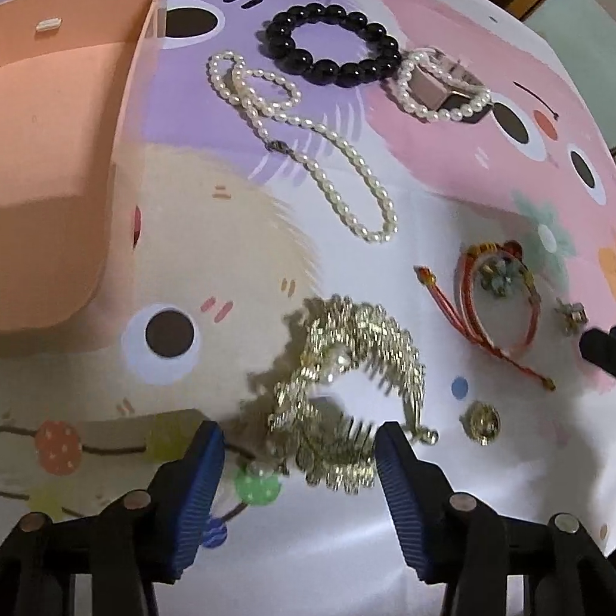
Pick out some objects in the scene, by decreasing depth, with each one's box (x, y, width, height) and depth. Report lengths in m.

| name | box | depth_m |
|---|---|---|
| pearl necklace | [395, 49, 97, 73] | 0.163 |
| red braided bracelet | [416, 242, 140, 149] | 0.162 |
| black bead bracelet | [265, 2, 137, 86] | 0.152 |
| pearl necklace | [208, 50, 190, 193] | 0.151 |
| gold hair claw clip | [268, 295, 170, 199] | 0.139 |

